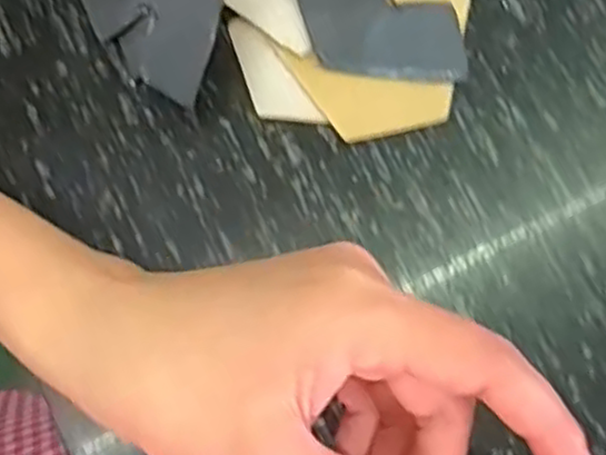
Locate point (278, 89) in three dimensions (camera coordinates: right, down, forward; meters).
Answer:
(-0.009, -0.054, 0.299)

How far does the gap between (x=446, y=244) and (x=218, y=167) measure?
3.63 inches

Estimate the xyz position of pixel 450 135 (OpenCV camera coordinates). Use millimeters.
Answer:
(58, -36, 294)

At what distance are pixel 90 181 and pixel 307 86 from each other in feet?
0.30

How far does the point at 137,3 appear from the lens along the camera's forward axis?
296mm

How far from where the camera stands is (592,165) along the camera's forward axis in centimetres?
28.9

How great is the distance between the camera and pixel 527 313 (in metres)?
0.28

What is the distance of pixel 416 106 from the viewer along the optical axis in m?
0.29

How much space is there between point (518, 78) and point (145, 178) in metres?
0.15

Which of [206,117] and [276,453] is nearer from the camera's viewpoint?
[276,453]

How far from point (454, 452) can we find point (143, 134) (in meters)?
0.17

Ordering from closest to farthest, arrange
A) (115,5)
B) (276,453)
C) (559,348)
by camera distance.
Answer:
(276,453) < (559,348) < (115,5)

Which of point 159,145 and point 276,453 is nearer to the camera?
point 276,453

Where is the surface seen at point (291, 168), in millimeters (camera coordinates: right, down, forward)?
(-4, -23, 294)

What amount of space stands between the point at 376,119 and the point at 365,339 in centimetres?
12.9

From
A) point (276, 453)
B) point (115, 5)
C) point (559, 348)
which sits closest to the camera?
point (276, 453)

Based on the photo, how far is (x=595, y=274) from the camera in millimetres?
279

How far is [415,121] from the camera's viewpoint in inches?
11.56

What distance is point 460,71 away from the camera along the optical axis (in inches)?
11.80

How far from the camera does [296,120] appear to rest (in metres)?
0.30

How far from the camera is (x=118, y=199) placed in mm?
294

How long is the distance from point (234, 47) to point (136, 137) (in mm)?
53

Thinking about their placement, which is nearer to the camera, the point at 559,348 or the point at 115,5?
the point at 559,348
